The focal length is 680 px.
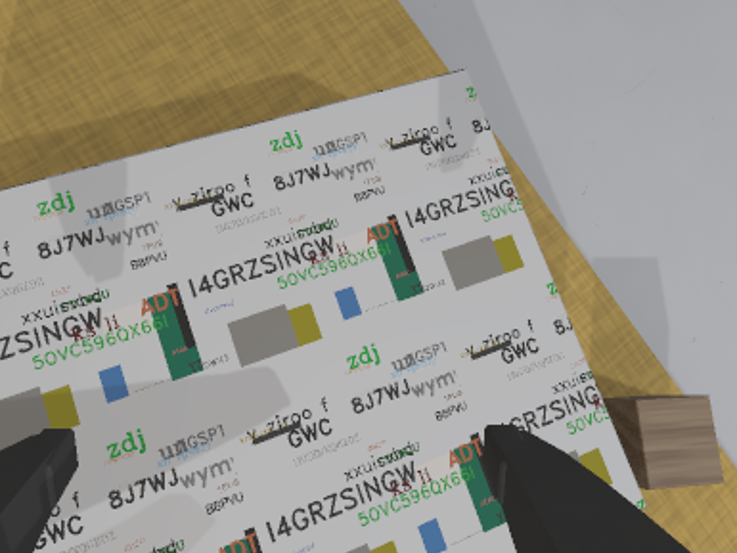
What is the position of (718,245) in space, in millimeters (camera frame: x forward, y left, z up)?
(309, -154, 14)

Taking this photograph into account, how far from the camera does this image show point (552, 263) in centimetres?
28.4

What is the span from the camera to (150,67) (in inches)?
9.97

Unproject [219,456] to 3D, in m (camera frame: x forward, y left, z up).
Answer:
(0.184, 0.041, -0.048)

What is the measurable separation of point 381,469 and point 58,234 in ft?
0.368

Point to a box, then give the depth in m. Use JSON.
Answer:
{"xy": [267, 366], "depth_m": 0.191}

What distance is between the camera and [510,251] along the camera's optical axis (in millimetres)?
217

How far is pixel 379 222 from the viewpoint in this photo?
0.681ft

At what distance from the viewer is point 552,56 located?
30.5 centimetres

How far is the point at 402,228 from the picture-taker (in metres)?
0.209

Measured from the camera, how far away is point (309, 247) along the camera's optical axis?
200 mm

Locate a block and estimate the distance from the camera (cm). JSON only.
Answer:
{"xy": [667, 439], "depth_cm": 24.9}

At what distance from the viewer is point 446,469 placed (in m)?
0.200
